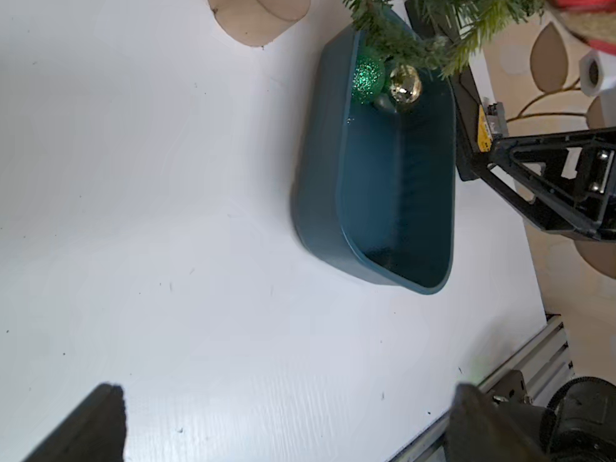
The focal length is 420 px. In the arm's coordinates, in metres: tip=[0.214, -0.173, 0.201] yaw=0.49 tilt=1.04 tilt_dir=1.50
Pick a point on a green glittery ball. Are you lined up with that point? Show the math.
Green glittery ball: pixel (375, 85)
Where the gripper would land if it went straight down: (53, 364)
Gap right in the picture ≈ 0.248 m
Gap up in the picture ≈ 0.237 m
Picture right, in the arm's axes = (cos(yaw), sin(yaw)) = (cos(0.49), sin(0.49)) = (0.882, 0.471)
Picture up, in the arm's axes = (-sin(yaw), cos(yaw)) = (-0.471, 0.882)
Move = gap right × picture right + gap up × picture up = 0.248 × (0.882, 0.471) + 0.237 × (-0.471, 0.882) = (0.107, 0.326) m
New position = tip + move = (0.214, -0.173) + (0.107, 0.326) = (0.321, 0.153) m
Distance to move = √(0.107² + 0.326²) = 0.343 m
Lined up (within 0.02 m)? 0.343 ≥ 0.02, so no
